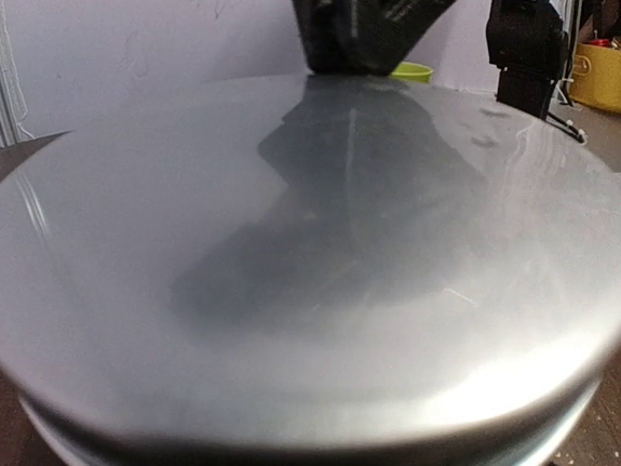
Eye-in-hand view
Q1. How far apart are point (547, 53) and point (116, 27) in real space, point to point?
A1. ~0.573 metres

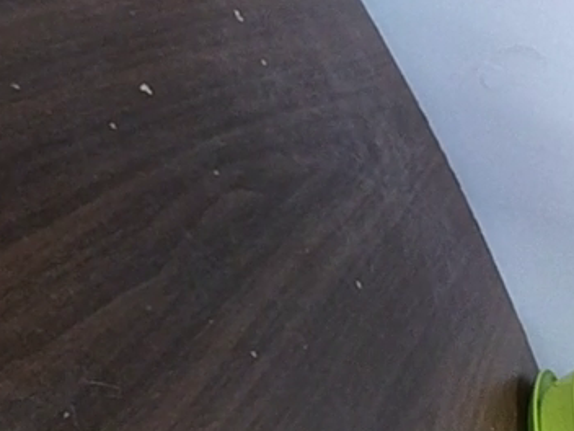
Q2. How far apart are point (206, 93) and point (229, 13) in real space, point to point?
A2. ~0.076 metres

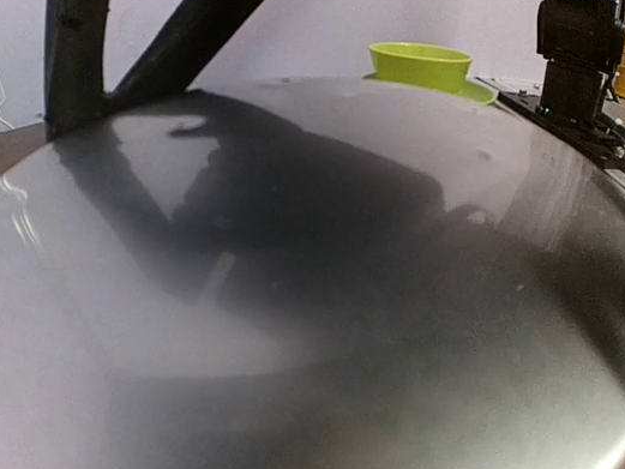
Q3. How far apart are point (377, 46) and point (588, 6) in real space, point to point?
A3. ~0.234 metres

